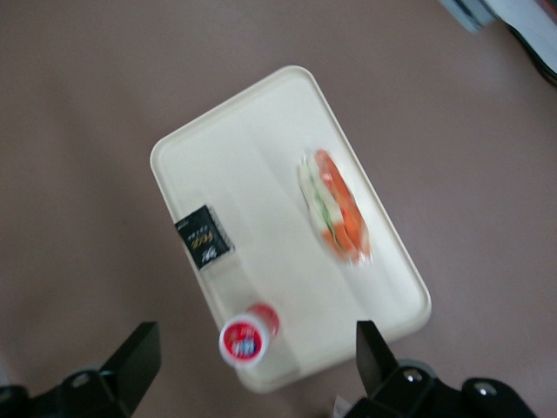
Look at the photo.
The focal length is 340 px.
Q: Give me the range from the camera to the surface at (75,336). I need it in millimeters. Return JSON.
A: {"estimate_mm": 505}
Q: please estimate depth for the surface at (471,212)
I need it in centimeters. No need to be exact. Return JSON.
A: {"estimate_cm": 41}
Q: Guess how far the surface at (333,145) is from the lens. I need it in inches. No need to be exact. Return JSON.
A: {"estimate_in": 18}
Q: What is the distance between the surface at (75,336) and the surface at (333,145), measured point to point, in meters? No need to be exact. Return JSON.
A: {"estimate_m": 0.48}
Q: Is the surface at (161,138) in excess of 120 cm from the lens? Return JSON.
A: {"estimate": false}
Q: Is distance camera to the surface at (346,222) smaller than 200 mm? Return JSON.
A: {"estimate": false}
